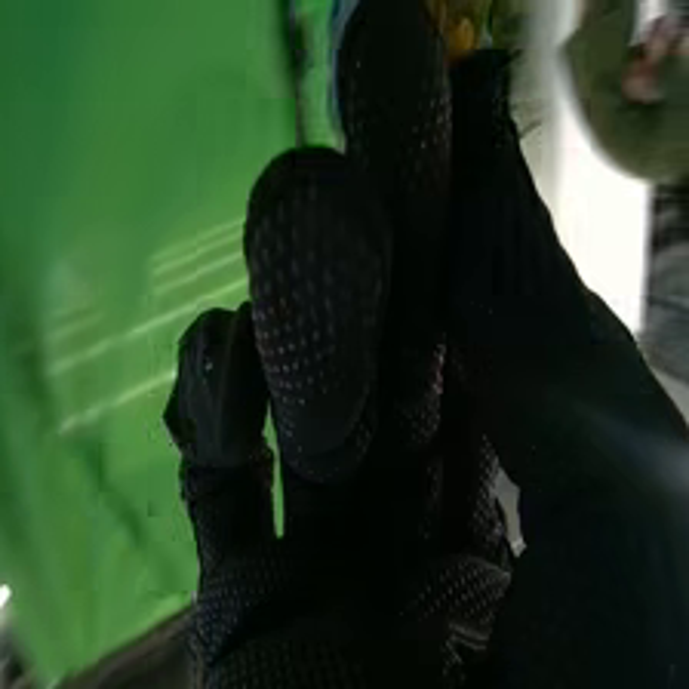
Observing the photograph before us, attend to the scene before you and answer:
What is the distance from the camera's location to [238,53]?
3.561 ft

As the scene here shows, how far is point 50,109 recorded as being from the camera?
93.1cm

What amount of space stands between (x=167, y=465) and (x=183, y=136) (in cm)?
61.4

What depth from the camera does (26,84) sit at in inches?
35.71

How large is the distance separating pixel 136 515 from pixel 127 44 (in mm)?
826

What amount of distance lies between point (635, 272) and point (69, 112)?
10.230ft

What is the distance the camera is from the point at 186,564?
1.25 meters

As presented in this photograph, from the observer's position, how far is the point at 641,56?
4.676 ft

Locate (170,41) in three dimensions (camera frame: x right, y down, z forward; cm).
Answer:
(-51.9, -49.6, 101.0)

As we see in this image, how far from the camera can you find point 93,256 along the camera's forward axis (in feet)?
3.32

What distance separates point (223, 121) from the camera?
109.8 centimetres

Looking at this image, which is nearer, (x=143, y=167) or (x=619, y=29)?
(x=143, y=167)

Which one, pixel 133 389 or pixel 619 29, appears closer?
pixel 133 389

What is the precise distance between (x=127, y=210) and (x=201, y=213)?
0.20 meters

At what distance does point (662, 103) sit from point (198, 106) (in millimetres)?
1722

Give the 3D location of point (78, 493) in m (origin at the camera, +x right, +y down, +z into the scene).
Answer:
(-0.840, 0.266, 1.073)

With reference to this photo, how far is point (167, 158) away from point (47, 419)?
55.7 cm

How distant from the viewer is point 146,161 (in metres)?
1.03

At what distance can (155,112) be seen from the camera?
3.356 feet

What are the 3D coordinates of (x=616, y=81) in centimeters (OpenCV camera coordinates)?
(118.6, -64.7, 151.8)
